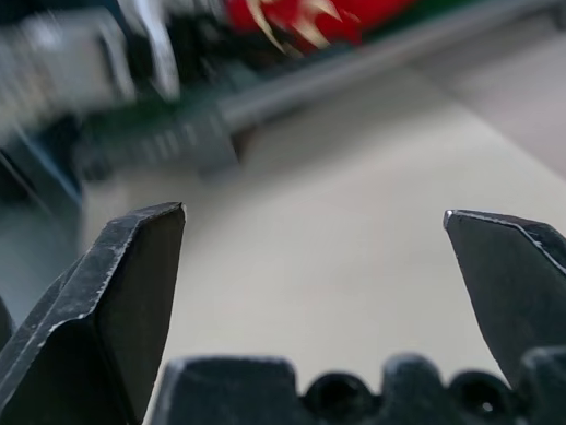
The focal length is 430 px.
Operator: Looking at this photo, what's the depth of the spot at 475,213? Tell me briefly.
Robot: Seen from the camera, the spot at 475,213 lies at a depth of 3.8 in.
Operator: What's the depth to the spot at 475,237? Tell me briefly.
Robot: In camera coordinates, the spot at 475,237 has a depth of 3.6 in.
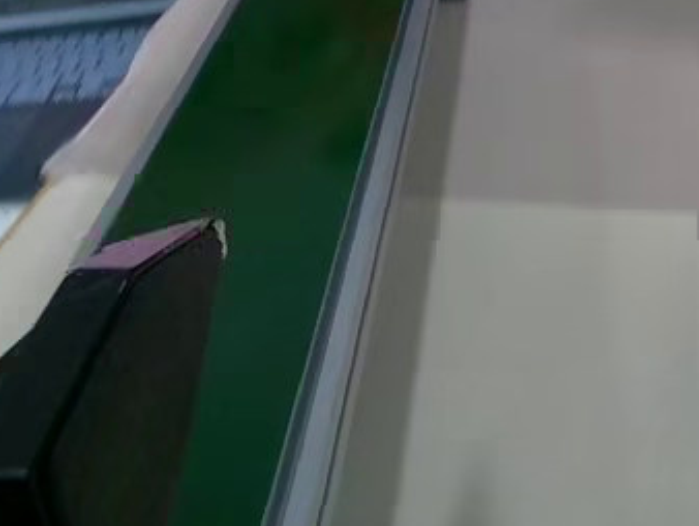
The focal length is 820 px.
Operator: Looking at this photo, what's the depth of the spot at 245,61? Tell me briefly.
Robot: Seen from the camera, the spot at 245,61 lies at a depth of 13.1 in.
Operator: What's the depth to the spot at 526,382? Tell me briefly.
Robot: In camera coordinates, the spot at 526,382 has a depth of 11.0 in.
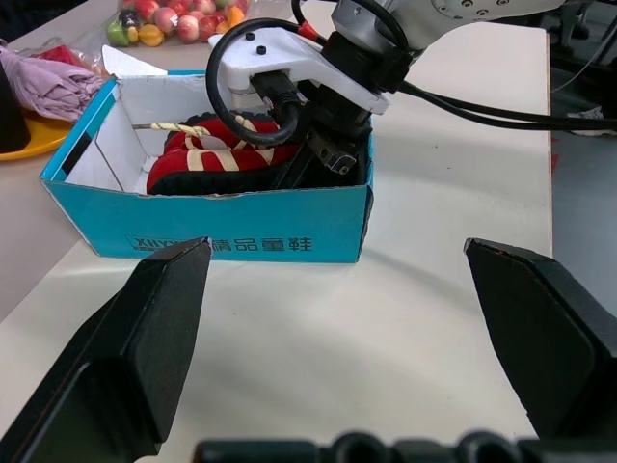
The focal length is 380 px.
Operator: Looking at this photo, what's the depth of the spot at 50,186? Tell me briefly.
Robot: Seen from the camera, the spot at 50,186 lies at a depth of 9.9 in.
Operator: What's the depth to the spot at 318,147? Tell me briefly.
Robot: In camera coordinates, the spot at 318,147 has a depth of 10.4 in.
